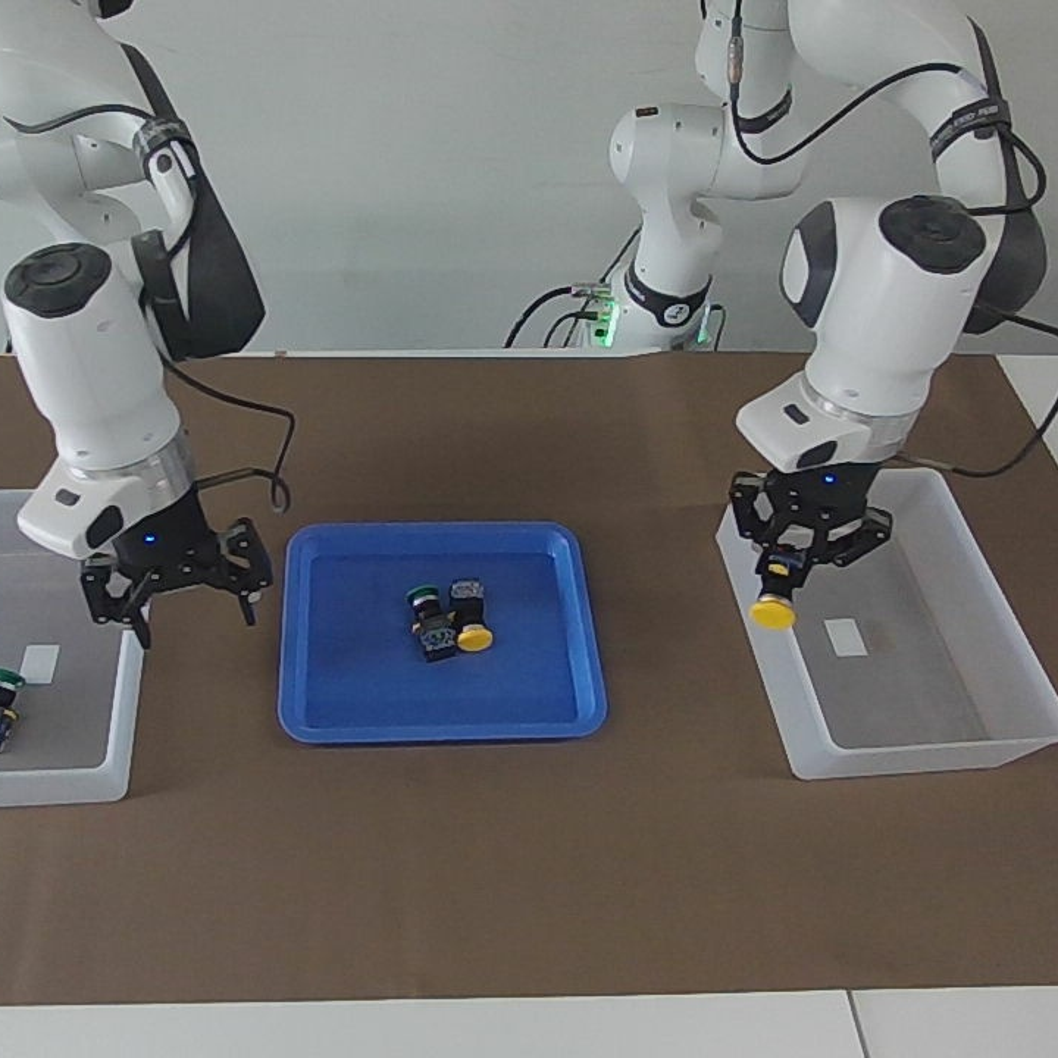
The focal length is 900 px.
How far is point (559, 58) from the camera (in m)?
1.553
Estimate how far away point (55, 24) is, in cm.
66.9
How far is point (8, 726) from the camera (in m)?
0.900
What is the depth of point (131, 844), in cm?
85.1
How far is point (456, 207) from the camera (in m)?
1.793
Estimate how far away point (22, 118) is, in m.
0.719
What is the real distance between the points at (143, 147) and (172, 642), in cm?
50.8
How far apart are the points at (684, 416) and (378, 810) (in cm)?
64.9
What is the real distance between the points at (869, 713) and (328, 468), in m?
0.667
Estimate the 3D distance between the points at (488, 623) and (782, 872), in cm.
36.9
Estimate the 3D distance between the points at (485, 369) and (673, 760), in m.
0.583
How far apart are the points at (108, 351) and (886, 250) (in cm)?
51.3
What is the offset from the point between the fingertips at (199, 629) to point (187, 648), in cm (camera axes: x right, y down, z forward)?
-5.2, 4.0, 17.5
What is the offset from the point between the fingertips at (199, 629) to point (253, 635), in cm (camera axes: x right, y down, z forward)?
1.7, 2.7, 18.7
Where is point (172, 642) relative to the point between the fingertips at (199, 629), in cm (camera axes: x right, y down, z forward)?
-6.9, 3.4, 18.0
